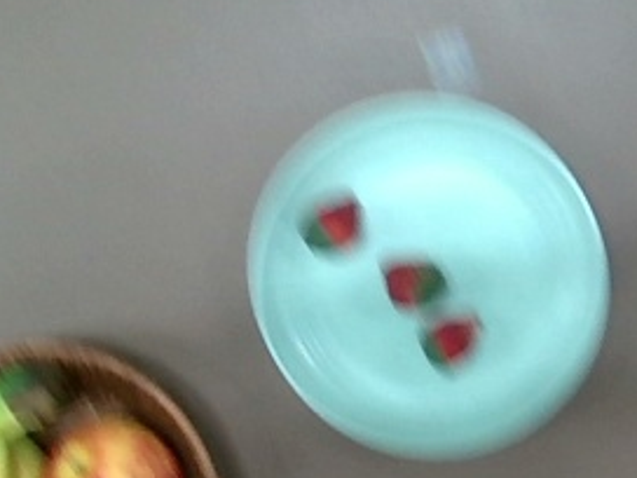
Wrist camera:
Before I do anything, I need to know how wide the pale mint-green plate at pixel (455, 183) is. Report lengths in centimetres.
My estimate is 19.7cm.
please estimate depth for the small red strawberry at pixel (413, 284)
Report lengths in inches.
The depth is 20.0in.
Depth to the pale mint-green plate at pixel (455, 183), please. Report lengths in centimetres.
I'd say 50.9cm.
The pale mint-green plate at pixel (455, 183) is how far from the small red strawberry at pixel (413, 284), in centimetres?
About 6.1cm.
